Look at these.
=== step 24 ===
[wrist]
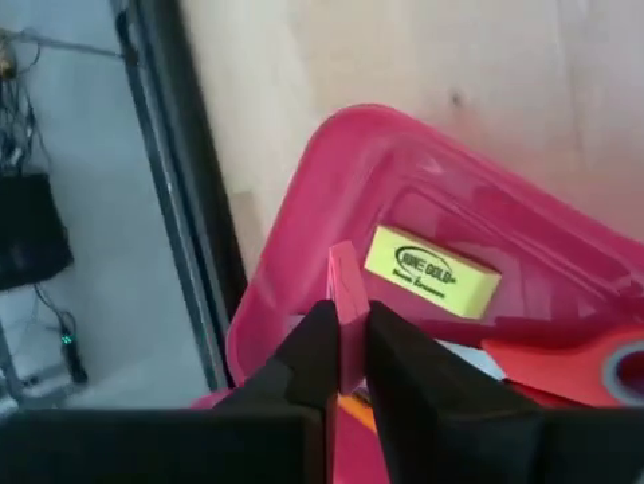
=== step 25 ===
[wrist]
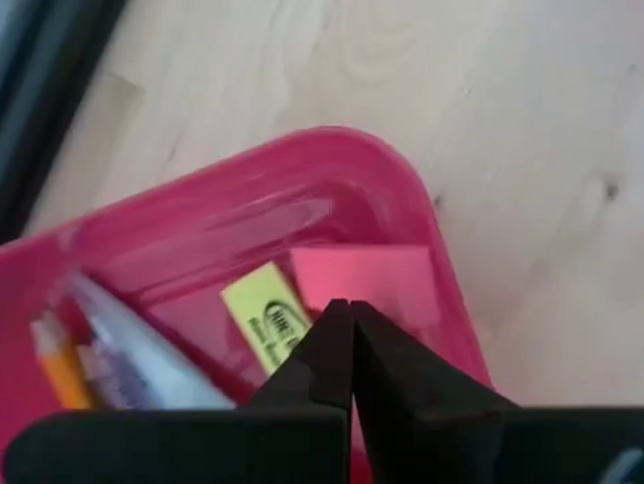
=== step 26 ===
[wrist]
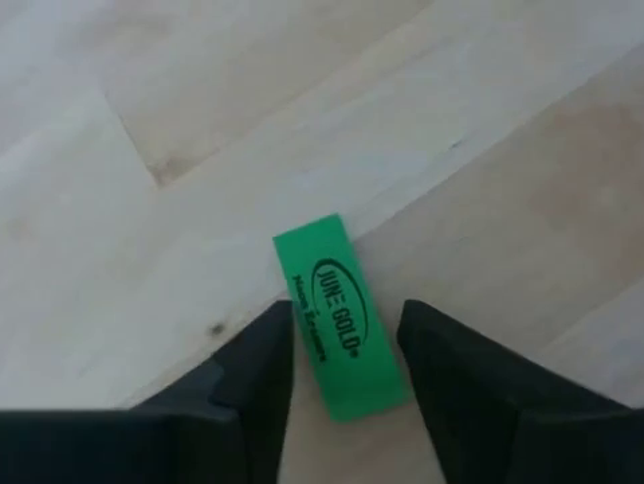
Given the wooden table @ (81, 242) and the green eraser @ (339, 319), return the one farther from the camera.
wooden table
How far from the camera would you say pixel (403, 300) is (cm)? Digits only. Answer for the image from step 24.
18
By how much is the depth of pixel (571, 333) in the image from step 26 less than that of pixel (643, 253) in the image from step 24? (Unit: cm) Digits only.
4
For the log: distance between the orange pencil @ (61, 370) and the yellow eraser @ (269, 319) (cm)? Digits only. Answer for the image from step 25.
7
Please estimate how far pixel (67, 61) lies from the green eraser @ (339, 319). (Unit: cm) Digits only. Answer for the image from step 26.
12
